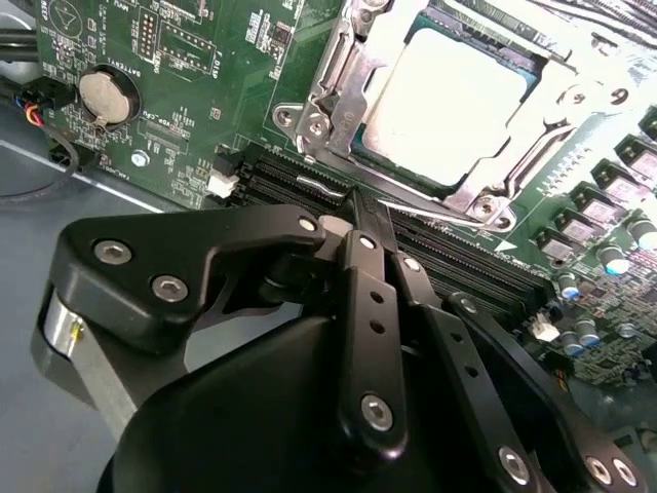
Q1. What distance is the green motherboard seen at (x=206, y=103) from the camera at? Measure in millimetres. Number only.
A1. 155

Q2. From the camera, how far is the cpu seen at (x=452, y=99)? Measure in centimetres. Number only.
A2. 13

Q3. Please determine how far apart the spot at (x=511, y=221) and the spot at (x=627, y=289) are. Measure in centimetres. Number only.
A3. 6

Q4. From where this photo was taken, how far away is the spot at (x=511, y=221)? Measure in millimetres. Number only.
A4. 160

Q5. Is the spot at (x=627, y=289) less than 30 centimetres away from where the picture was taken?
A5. Yes.

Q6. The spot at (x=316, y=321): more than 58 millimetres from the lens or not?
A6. Yes.

